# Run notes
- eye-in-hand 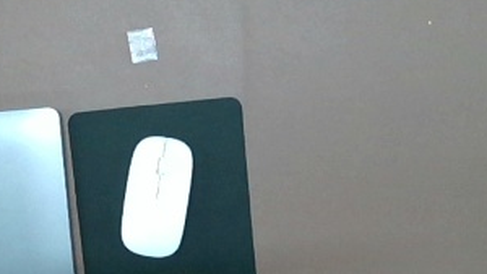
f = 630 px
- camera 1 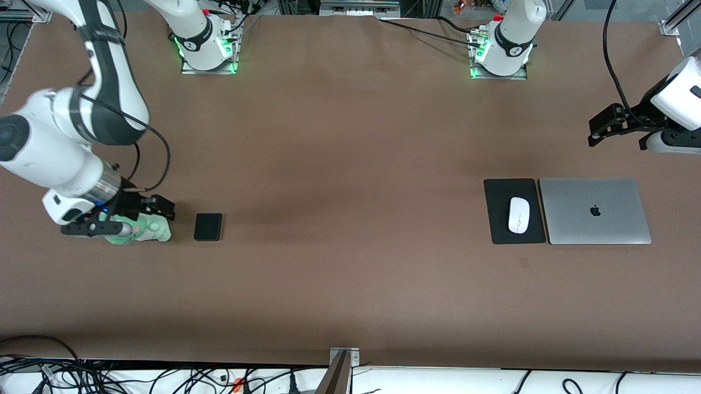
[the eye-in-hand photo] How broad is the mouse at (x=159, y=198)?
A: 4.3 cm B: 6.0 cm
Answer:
B
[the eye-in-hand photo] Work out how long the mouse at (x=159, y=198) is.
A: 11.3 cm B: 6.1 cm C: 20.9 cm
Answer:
A
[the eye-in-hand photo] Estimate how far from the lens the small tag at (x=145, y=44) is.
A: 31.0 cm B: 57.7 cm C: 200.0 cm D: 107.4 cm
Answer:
B
